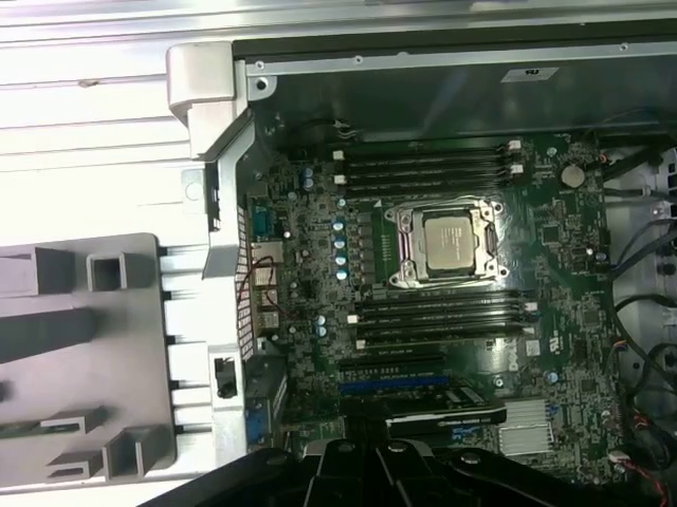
**Question:** What's the as-the-crow-flies distance from the motherboard located at (x=308, y=265) to the point at (x=508, y=157), in cm? Round it. Spell it out.
**Answer:** Nineteen centimetres.

**Question:** Compare the depth of the point at (x=473, y=36) and the point at (x=88, y=458); which is closer to the camera?
**Answer:** The point at (x=473, y=36).

**Question:** Based on this photo, what's the distance between the point at (x=473, y=36) and the point at (x=531, y=199), in cm? Round it. Spell it out.
**Answer:** Nineteen centimetres.

**Question:** Between the point at (x=88, y=458) and the point at (x=119, y=126), what's the distance, in cm? Round it. Spell it out.
**Answer:** Twenty-nine centimetres.

**Question:** If I'm looking through this camera, how far away is the motherboard located at (x=308, y=265), in cm? Round it. Spell it out.
**Answer:** Thirty-six centimetres.

**Question:** Straight-line distance, the point at (x=333, y=180) to the point at (x=19, y=424), in cm? Round it. Spell it out.
**Answer:** Thirty-four centimetres.

